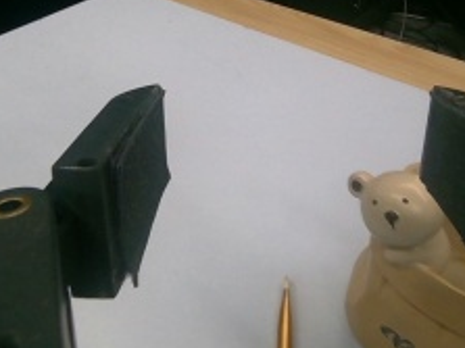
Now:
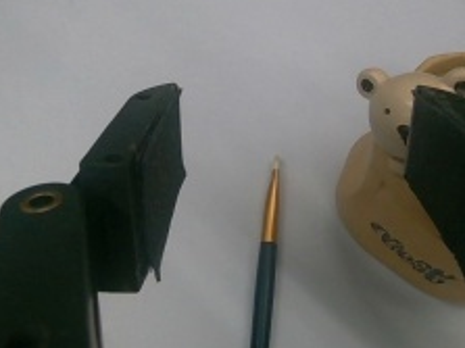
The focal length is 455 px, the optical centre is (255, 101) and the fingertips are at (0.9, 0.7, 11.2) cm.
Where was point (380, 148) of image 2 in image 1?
[377, 242]
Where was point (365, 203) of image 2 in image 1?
[372, 306]
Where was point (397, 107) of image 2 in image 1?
[383, 197]
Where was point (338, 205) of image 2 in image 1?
[348, 319]
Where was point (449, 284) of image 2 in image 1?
out of view
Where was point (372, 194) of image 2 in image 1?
[376, 295]
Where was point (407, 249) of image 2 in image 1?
out of view
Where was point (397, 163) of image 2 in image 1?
[394, 252]
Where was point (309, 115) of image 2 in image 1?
[312, 239]
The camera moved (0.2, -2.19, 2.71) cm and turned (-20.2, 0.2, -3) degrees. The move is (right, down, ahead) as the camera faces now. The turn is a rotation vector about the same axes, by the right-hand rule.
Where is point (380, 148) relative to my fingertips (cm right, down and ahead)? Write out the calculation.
In image 1: (377, 242)
Lens distortion: small
Without the rotation = (377, 242) rotated by (20.2, -0.2, 3) degrees = (367, 83)
Shift in y = 83 - 148 = -65 px
Pixels from centre = 83 - 101 = -18 px
Depth = (focal length * move down - pixels from centre * move ahead) / shift = (455 * (-2.19) - (-18) * 2.71) / (-65) = (-996.45 - (-48.78)) / (-65) = -947.67 / (-65) = 14.6 cm
Right of the camera = (x - centre x) * depth / focal length = (380 - 255) * 14.6 / 455 = 4.0 cm
Down from the camera = (y - centre y) * depth / focal length = (148 - 101) * 14.6 / 455 = 1.5 cm
Offset = (right, down, depth) - fingertips = (4.0, 1.5, 14.6) - (0.9, 0.7, 11.2) = (3.1, 0.8, 3.4) cm
If I closed now, would that point be between the fingertips? no
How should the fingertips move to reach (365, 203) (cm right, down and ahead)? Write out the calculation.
In image 1: (372, 306)
Lens distortion: small
Without the rotation = (372, 306) rotated by (20.2, -0.2, 3) degrees = (354, 138)
Shift in y = 138 - 203 = -65 px
Pixels from centre = 138 - 101 = 37 px
Depth = (focal length * move down - pixels from centre * move ahead) / shift = (455 * (-2.19) - 37 * 2.71) / (-65) = (-996.45 - 100.27) / (-65) = -1096.72 / (-65) = 16.9 cm
Right of the camera = (x - centre x) * depth / focal length = (365 - 255) * 16.9 / 455 = 4.1 cm
Down from the camera = (y - centre y) * depth / focal length = (203 - 101) * 16.9 / 455 = 3.8 cm
Offset = (right, down, depth) - fingertips = (4.1, 3.8, 16.9) - (0.9, 0.7, 11.2) = (3.2, 3.1, 5.7) cm
If I closed now, would that point be between the fingertips? no
